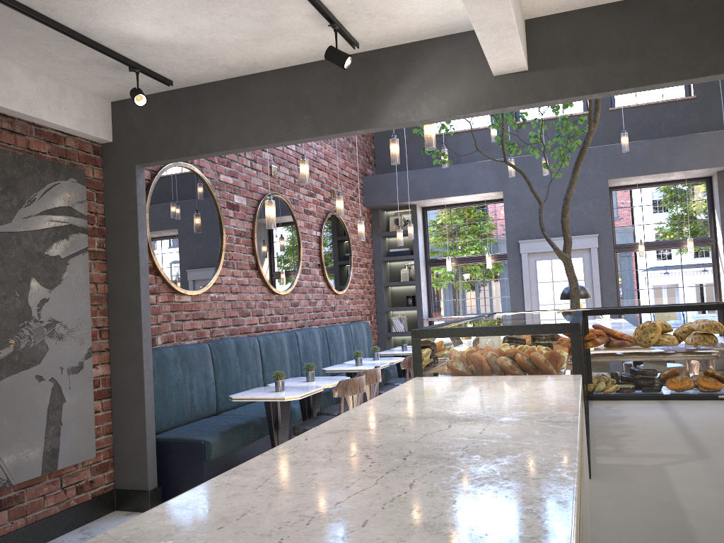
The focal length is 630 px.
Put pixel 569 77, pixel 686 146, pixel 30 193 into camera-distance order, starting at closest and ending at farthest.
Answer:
pixel 569 77, pixel 30 193, pixel 686 146

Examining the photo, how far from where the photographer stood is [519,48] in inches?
131

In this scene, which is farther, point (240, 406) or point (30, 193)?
point (240, 406)

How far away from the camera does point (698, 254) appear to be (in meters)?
9.32

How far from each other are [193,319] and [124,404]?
1225 millimetres

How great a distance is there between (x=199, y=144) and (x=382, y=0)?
1.72 meters

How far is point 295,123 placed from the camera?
415 cm

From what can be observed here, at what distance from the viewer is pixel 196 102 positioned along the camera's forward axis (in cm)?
442

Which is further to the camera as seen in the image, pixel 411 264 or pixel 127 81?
pixel 411 264

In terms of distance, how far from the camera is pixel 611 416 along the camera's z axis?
2703mm

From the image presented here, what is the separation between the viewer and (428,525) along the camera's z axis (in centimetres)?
66

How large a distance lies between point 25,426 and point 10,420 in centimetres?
12

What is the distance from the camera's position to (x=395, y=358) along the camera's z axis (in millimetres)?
7206

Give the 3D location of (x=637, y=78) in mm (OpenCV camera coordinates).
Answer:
(1519, -1099, 3458)

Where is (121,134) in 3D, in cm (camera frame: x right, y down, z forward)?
(-178, -105, 463)

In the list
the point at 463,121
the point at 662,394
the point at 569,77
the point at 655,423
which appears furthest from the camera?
the point at 463,121

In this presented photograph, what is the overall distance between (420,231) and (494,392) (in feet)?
29.5

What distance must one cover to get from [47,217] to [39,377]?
3.39 ft

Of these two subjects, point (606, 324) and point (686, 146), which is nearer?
point (606, 324)

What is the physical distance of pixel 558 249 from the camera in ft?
15.3

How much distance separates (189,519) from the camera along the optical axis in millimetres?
726

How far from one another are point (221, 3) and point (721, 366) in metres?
3.06

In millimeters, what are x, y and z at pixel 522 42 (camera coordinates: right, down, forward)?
(868, -1266, 3383)
